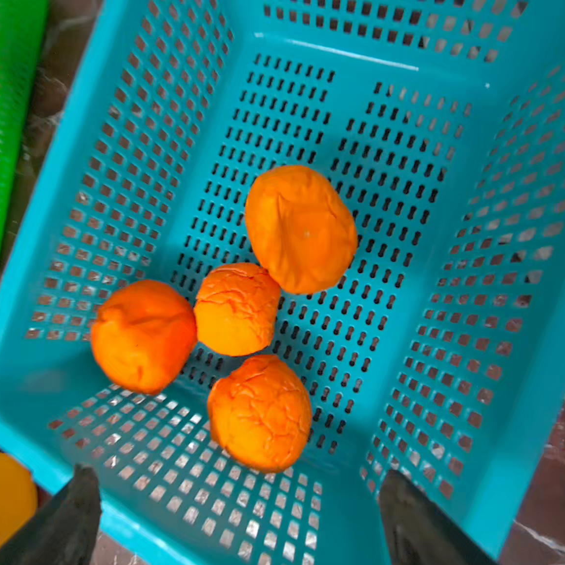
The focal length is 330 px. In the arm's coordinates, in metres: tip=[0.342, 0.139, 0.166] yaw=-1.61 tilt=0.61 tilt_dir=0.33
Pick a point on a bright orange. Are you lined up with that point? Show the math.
Bright orange: at (144, 326)
Going straight down, the gripper lands at: (279, 406)
Error right in the picture ≈ -0.083 m
Error up in the picture ≈ 0.043 m
Picture right, in the arm's axes = (cos(yaw), sin(yaw)) = (cos(-1.61), sin(-1.61)) = (-0.039, -0.999)
Picture up, in the arm's axes = (-sin(yaw), cos(yaw)) = (0.999, -0.039)
Move = error right × picture right + error up × picture up = -0.083 × (-0.039, -0.999) + 0.043 × (0.999, -0.039) = (0.046, 0.081) m
Goal = tip + move = (0.342, 0.139) + (0.046, 0.081) = (0.388, 0.220) m
Length of the move = √(0.046² + 0.081²) = 0.093 m
Lined up (within 0.02 m)? 0.093 ≥ 0.02, so no
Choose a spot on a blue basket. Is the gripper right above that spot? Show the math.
Blue basket: at (483, 120)
Going straight down, the gripper lands at: (279, 406)
Error right in the picture ≈ 0.134 m
Error up in the picture ≈ 0.176 m
Picture right, in the arm's axes = (cos(yaw), sin(yaw)) = (cos(-1.61), sin(-1.61)) = (-0.039, -0.999)
Picture up, in the arm's axes = (-sin(yaw), cos(yaw)) = (0.999, -0.039)
Move = error right × picture right + error up × picture up = 0.134 × (-0.039, -0.999) + 0.176 × (0.999, -0.039) = (0.171, -0.141) m
Goal = tip + move = (0.342, 0.139) + (0.171, -0.141) = (0.513, -0.002) m
Length of the move = √(0.171² + (-0.141)²) = 0.222 m
Lined up (within 0.02 m)? 0.222 ≥ 0.02, so no
